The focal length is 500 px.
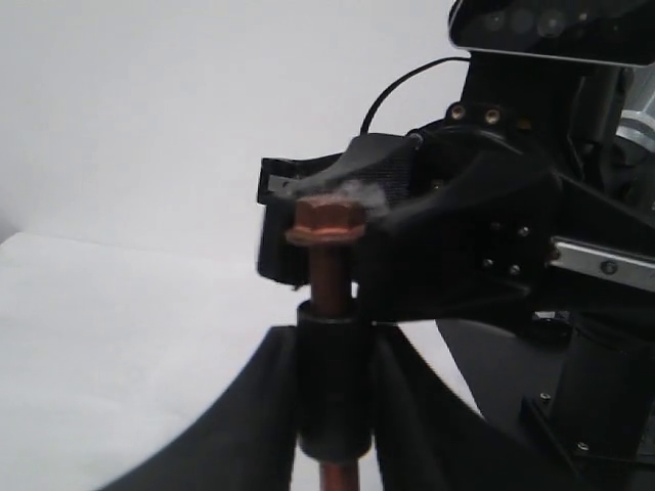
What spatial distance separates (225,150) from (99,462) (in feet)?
1.481

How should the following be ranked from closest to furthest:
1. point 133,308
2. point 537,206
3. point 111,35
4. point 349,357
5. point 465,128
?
1. point 349,357
2. point 537,206
3. point 465,128
4. point 133,308
5. point 111,35

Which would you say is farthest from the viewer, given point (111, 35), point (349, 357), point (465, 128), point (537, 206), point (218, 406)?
point (111, 35)

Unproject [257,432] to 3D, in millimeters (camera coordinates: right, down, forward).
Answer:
(-10, 30, 74)

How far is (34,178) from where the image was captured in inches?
28.03

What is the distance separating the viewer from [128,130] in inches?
27.41

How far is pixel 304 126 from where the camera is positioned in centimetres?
69.8

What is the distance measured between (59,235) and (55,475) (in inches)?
19.18

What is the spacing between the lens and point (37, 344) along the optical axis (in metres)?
0.466

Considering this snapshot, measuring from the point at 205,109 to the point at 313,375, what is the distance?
0.636 m

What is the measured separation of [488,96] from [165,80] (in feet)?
1.898

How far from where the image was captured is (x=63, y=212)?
0.724 m

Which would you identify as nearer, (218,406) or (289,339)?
(218,406)

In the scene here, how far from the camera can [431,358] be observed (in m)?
0.543

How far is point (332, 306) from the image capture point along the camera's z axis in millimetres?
107

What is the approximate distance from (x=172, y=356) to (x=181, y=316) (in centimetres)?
8.9

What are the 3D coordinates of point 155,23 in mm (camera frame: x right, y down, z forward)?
(-225, -262, 664)

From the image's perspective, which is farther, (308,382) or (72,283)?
(72,283)

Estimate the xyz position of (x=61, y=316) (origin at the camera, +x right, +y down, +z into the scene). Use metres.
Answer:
(-0.272, 0.095, 0.522)

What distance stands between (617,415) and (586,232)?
321 mm

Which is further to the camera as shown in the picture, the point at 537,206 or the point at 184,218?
the point at 184,218

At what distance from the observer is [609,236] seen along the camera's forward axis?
147mm

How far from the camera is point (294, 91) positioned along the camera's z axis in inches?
27.07
